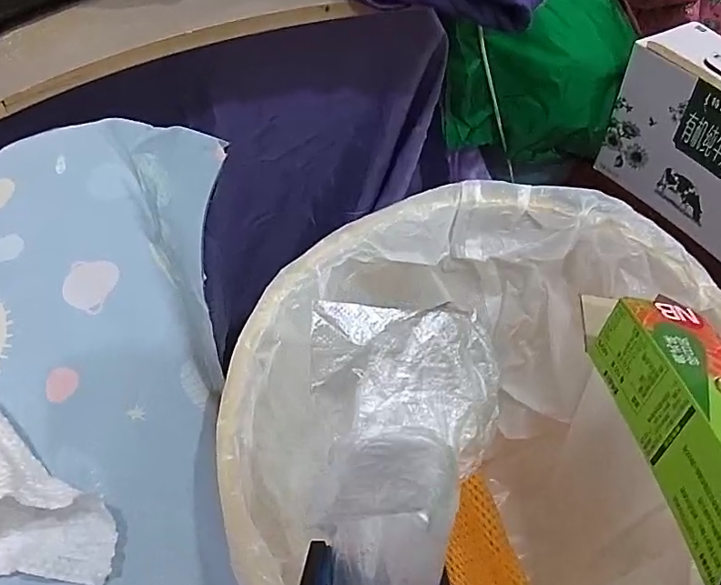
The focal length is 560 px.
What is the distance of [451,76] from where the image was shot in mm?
645

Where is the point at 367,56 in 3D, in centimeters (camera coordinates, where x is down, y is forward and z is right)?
(-27.0, 59.6, 0.7)

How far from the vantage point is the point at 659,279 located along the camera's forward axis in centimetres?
25.6

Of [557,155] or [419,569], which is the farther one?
[557,155]

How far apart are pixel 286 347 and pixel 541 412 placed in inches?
8.12

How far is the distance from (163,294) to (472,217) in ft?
0.540

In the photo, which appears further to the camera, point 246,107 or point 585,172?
point 585,172

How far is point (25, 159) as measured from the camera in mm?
367

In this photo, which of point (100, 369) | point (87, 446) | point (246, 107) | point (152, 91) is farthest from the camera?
point (246, 107)

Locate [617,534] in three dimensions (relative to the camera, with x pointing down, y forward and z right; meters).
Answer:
(0.147, 0.304, 0.165)

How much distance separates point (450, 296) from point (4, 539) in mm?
249

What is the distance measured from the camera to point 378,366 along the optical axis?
0.447 ft

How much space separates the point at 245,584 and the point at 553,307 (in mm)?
226

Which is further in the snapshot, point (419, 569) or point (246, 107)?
point (246, 107)

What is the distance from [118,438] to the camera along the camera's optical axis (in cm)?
22.8

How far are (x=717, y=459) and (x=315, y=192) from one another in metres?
0.634

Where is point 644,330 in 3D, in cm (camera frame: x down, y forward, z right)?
(0.9, 17.4, 9.7)

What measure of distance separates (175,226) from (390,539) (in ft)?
1.258

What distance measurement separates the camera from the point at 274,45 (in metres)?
0.546

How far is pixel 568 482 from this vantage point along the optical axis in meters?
0.353

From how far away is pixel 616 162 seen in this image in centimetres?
70.8

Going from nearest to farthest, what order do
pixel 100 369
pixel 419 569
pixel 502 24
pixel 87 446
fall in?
pixel 419 569
pixel 87 446
pixel 100 369
pixel 502 24

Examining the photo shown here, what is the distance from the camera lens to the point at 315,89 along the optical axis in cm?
60.7
